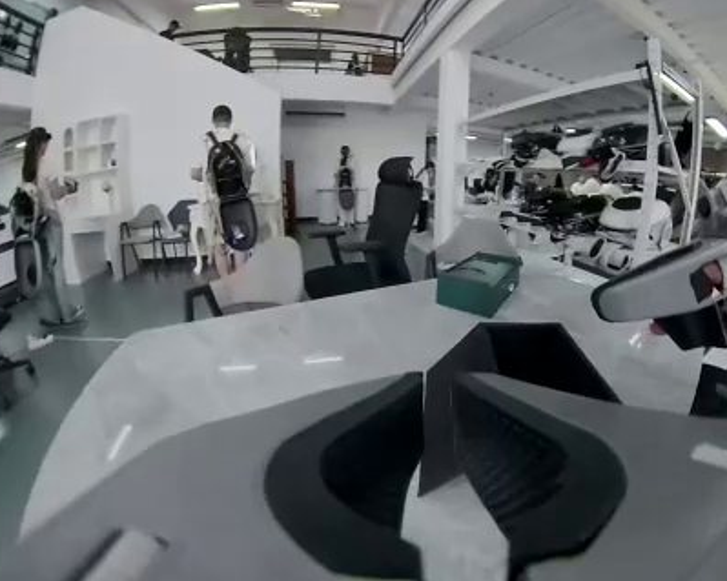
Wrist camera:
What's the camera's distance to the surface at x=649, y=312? 12.6 cm
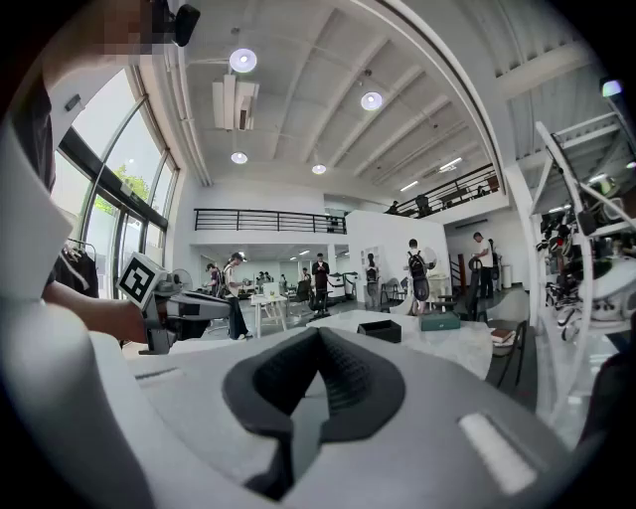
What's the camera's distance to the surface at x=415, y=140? 452.3 cm
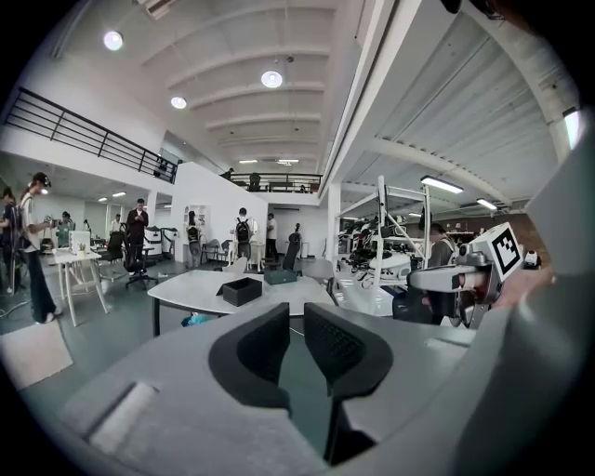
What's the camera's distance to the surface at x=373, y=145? 166.9 cm
